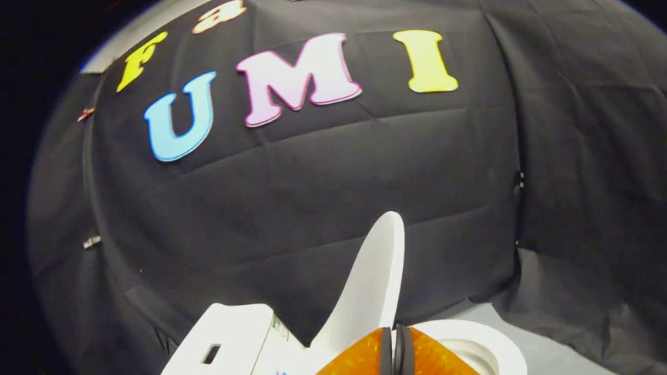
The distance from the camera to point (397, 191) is 0.711 m.
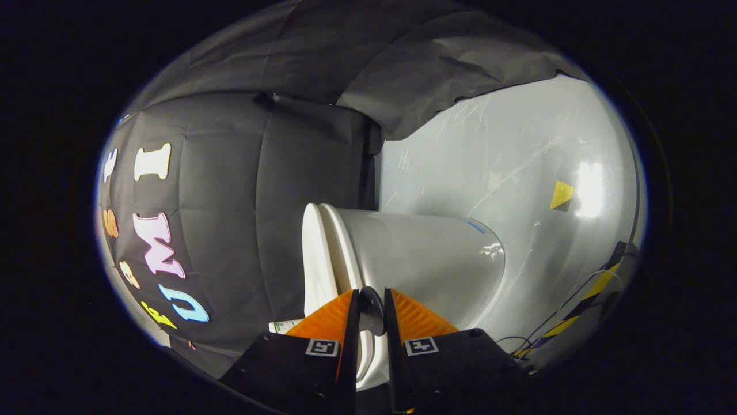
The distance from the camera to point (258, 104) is 0.449 m.
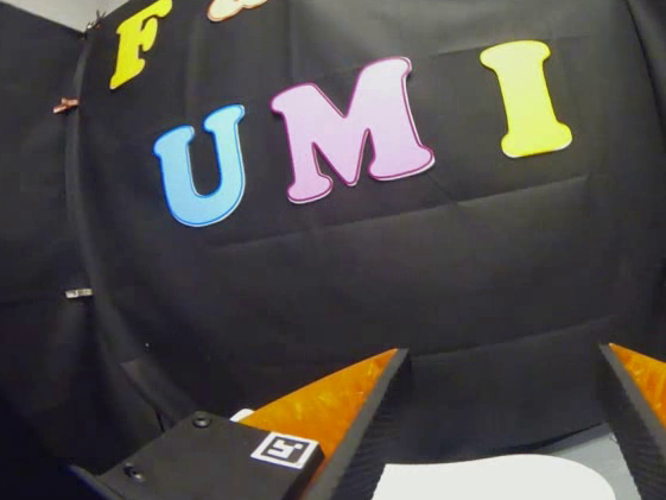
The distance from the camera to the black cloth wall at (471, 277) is 0.779 m.
